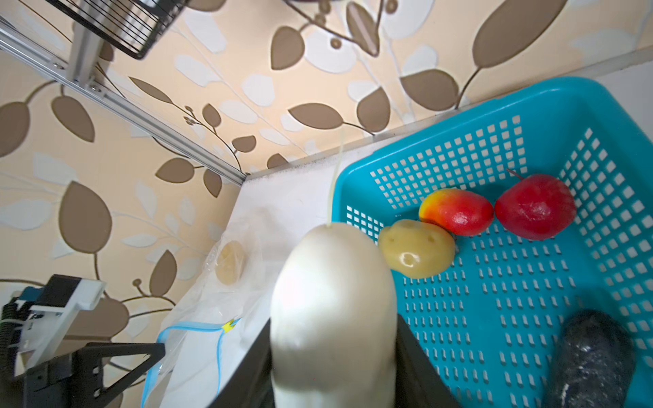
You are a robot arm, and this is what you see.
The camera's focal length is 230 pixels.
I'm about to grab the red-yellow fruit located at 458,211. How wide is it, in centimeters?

It measures about 4.9 centimeters.

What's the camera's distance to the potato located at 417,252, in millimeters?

Looks like 267 millimeters.

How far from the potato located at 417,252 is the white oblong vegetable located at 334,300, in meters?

About 0.222 meters, straight-line.

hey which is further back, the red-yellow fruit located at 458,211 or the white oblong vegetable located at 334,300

The red-yellow fruit lies farther out.

